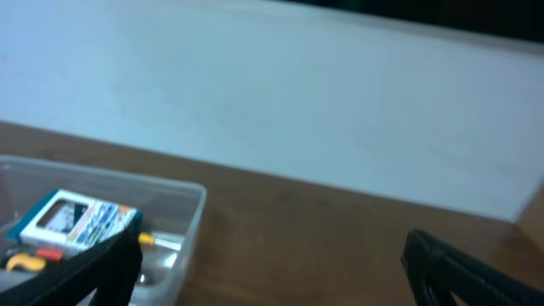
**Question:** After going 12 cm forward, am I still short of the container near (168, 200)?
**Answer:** Yes.

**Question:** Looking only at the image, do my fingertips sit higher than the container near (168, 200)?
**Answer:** No.

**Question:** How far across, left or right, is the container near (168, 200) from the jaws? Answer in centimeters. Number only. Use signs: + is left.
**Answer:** 15.1

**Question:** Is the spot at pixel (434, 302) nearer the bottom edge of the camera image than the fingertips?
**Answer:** Yes.

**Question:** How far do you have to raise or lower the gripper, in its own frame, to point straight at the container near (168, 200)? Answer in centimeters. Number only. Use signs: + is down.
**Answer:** 16.4

